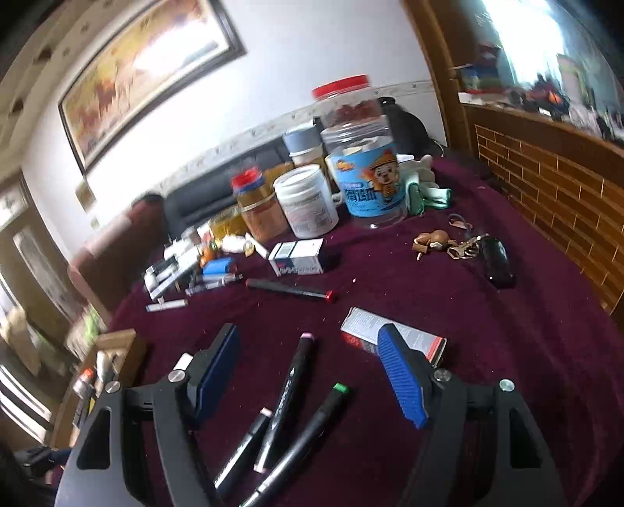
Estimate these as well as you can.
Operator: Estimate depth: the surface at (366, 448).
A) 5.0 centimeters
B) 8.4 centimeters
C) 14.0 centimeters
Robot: C
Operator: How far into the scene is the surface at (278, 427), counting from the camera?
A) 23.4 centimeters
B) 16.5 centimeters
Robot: B
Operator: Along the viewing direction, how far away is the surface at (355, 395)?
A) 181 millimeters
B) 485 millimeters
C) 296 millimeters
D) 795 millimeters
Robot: A
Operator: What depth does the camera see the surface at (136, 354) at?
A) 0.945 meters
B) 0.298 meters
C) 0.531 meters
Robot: B
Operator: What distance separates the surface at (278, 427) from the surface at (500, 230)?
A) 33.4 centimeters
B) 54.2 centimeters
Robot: A
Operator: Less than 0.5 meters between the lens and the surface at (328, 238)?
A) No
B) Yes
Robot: B
